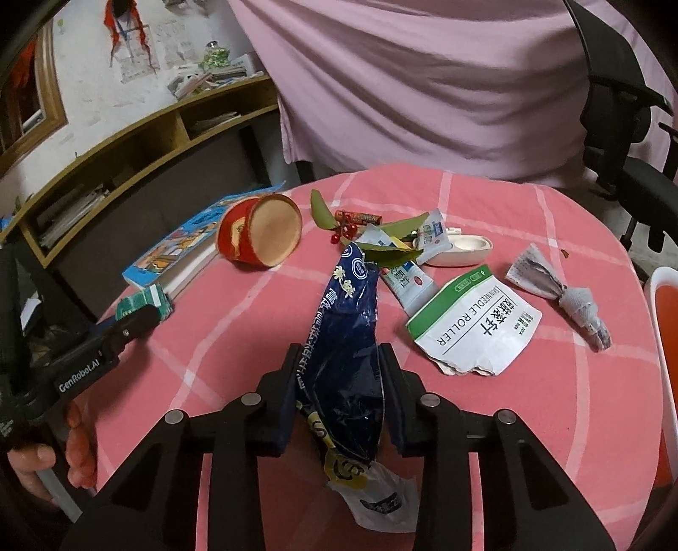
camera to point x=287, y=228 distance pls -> 19.5 centimeters
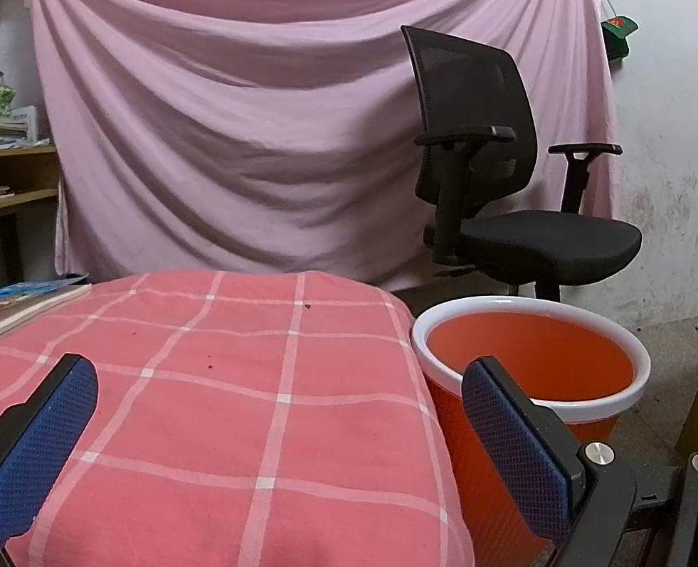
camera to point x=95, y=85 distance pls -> 102.6 centimeters
